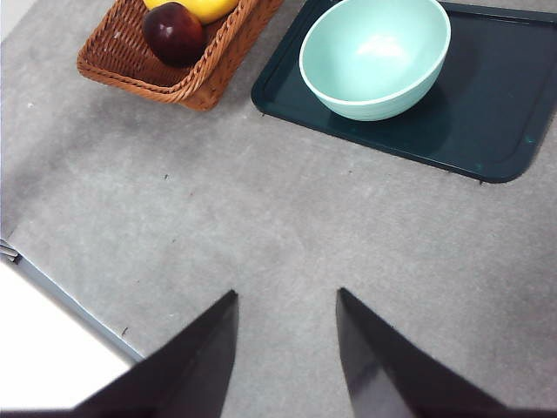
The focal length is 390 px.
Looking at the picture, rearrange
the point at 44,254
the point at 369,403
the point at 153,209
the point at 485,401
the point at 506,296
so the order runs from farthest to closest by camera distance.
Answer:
the point at 44,254, the point at 153,209, the point at 506,296, the point at 369,403, the point at 485,401

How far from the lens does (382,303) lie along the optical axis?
0.292 meters

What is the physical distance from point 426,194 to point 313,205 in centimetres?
9.3

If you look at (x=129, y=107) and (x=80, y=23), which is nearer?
(x=129, y=107)

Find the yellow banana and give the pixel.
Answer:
[202,8]

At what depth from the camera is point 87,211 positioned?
43.4cm

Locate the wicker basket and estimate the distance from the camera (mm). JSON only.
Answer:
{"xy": [131, 64], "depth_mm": 486}

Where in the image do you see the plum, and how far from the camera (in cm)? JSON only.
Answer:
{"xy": [175, 32], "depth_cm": 41.5}

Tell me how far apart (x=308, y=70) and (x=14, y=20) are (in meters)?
0.627

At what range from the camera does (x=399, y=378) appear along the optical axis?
7.4cm

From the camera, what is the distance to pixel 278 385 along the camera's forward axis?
29.4 centimetres

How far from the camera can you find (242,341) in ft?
1.039

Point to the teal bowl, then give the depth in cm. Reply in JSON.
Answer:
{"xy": [376, 54], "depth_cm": 37.0}

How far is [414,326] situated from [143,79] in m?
0.410

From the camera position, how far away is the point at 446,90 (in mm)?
342

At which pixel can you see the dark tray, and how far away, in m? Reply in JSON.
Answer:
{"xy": [496, 131], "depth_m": 0.311}

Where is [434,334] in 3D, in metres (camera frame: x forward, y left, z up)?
(0.273, -0.103, -0.088)

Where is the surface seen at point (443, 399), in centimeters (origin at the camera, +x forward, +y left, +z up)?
(6.8, -2.7, -3.3)

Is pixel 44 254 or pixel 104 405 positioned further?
pixel 44 254

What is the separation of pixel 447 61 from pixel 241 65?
0.217m

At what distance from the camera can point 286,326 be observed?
1.014 ft

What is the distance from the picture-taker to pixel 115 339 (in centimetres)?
36.0
